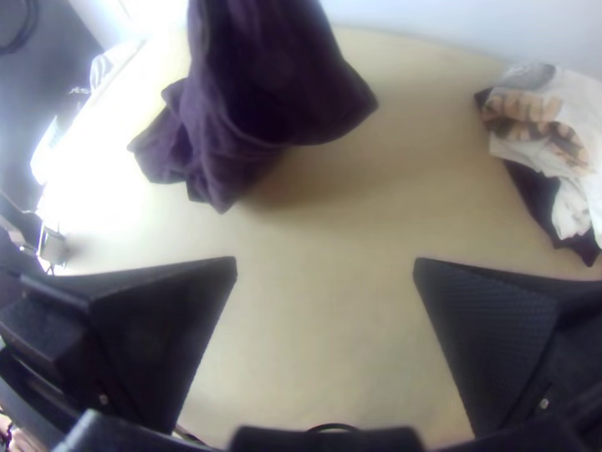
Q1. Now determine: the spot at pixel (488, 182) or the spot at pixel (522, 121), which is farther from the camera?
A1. spot at pixel (488, 182)

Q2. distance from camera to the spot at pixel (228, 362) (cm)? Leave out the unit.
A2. 33.2

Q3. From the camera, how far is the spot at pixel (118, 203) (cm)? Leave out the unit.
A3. 46.9

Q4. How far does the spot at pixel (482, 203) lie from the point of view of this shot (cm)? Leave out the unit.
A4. 31.4

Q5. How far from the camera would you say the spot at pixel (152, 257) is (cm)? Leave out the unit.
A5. 40.9

